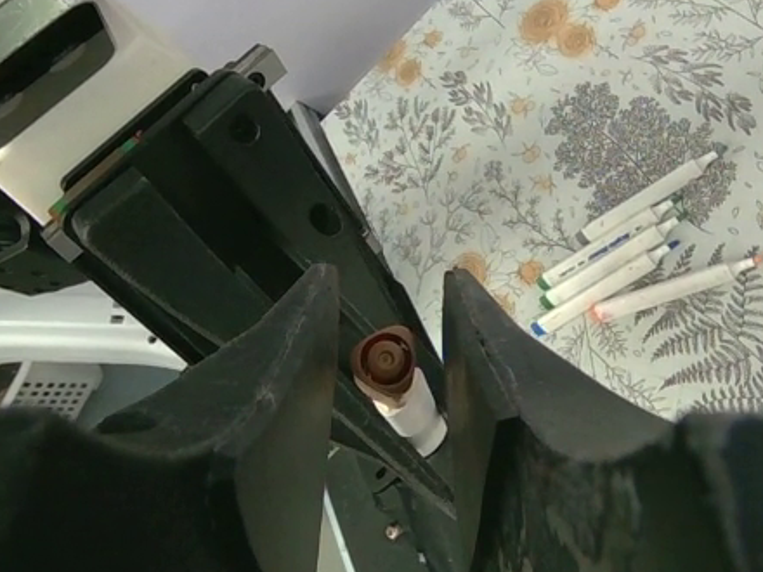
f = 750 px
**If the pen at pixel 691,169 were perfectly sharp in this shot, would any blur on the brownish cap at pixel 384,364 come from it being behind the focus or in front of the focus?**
in front of the focus

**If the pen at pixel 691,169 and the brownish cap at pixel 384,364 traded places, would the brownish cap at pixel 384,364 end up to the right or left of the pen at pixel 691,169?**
right

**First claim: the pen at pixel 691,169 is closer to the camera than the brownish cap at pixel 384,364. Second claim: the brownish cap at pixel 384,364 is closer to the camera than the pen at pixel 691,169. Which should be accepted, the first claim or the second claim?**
the second claim

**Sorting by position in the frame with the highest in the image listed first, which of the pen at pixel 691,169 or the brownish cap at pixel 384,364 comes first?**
the pen

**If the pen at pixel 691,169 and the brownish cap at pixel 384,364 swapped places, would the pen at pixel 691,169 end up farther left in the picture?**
yes

